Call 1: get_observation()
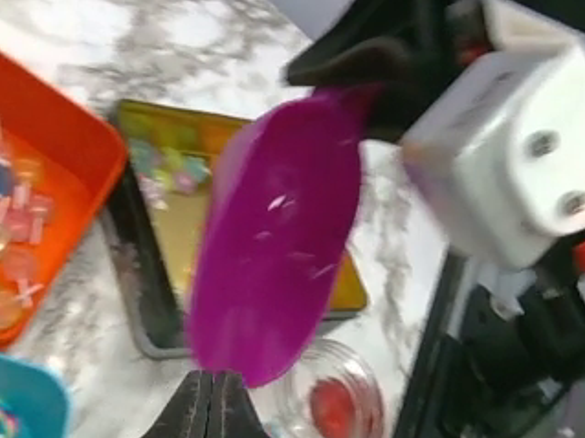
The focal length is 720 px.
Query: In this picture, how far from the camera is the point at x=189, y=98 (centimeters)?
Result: 62.5 cm
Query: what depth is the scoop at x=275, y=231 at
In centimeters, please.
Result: 27.3 cm
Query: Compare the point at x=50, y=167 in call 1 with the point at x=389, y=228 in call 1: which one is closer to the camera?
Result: the point at x=50, y=167 in call 1
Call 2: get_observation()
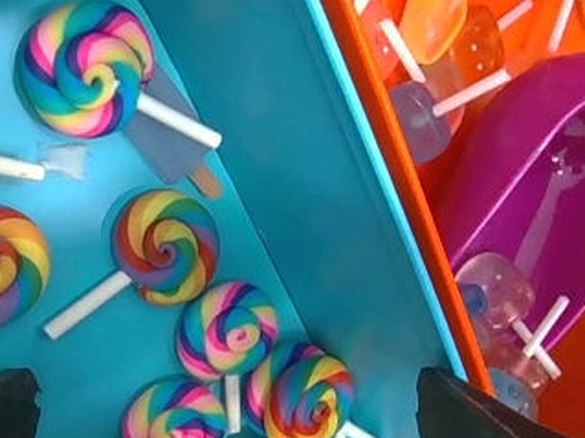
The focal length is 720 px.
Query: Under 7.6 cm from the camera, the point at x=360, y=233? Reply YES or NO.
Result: NO
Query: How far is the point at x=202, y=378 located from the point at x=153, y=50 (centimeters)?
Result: 7.5 cm
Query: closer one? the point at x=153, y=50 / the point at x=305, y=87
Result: the point at x=305, y=87
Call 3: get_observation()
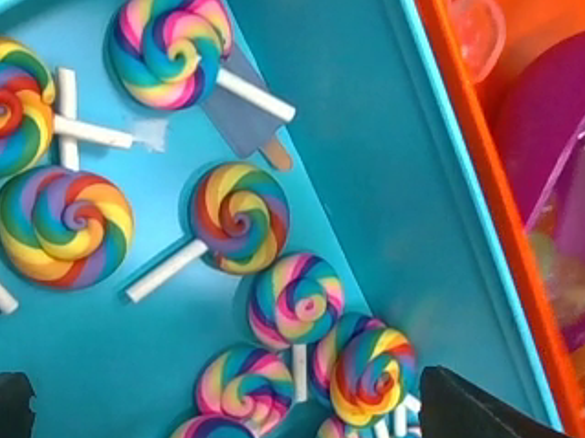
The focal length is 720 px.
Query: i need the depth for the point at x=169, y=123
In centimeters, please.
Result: 15.9 cm
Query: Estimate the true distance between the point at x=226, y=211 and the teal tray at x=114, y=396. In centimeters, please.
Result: 4.9 cm
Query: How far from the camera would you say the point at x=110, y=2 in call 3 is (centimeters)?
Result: 15.0 cm
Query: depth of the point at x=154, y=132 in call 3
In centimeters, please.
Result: 15.8 cm
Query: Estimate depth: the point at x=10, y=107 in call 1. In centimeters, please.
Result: 46.5 cm
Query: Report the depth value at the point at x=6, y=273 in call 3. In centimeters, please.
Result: 14.2 cm
